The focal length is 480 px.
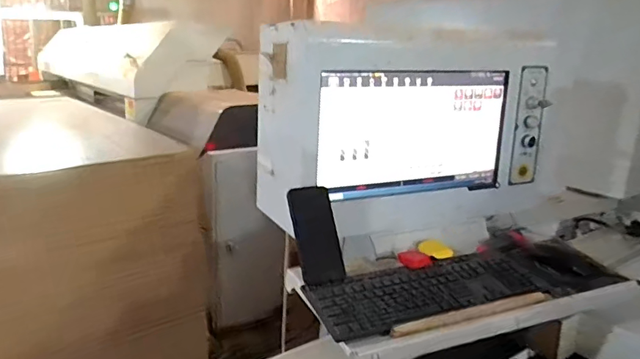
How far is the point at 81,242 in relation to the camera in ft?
6.689

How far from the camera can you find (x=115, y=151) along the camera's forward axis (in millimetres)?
2271

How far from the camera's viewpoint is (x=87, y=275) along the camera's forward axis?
2061 millimetres

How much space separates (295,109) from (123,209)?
1477 millimetres

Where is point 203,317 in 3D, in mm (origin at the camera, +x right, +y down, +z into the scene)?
(-556, 648, 2292)

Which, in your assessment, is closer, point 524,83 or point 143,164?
point 524,83

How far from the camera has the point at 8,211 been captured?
6.010 feet

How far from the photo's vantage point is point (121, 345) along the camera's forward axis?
2120 millimetres

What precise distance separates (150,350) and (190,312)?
236mm

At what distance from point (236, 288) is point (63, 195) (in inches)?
46.17

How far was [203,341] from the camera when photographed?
2.294 m

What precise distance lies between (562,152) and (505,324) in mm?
1008

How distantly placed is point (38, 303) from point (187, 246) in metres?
0.650

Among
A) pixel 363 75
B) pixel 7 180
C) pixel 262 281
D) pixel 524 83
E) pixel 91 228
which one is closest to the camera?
pixel 363 75

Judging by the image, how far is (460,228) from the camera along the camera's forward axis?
1152mm

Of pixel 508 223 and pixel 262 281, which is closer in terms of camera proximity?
pixel 508 223

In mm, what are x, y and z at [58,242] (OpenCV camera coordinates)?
(-1117, 272, 1983)

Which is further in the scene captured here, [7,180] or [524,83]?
[7,180]

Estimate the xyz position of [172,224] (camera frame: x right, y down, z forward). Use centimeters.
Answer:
(-68.4, 20.7, 219.6)

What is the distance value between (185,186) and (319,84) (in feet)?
4.962

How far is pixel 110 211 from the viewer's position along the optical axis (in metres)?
2.082

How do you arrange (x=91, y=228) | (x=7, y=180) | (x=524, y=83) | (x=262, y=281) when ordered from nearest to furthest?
1. (x=524, y=83)
2. (x=7, y=180)
3. (x=91, y=228)
4. (x=262, y=281)

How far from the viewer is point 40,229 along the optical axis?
6.321ft
